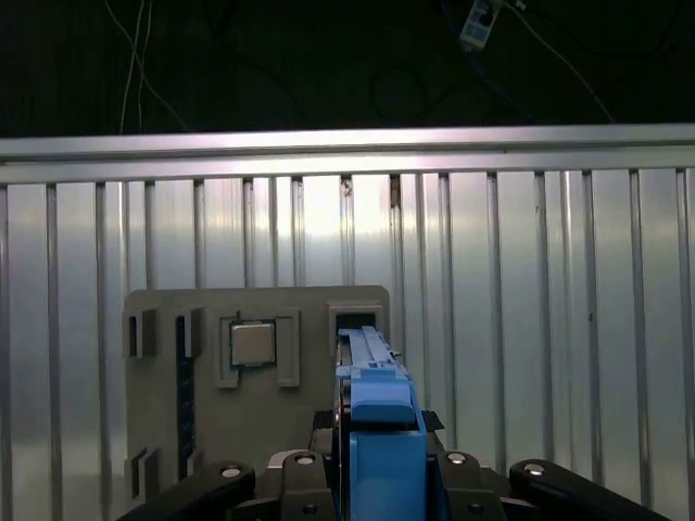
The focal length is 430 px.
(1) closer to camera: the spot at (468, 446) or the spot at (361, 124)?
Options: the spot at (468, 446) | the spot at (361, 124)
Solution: the spot at (468, 446)
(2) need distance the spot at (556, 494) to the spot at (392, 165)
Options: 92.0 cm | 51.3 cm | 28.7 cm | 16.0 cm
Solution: 28.7 cm
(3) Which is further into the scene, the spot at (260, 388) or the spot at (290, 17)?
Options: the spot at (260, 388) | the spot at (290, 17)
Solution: the spot at (290, 17)
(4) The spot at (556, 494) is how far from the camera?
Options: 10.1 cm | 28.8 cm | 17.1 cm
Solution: 10.1 cm
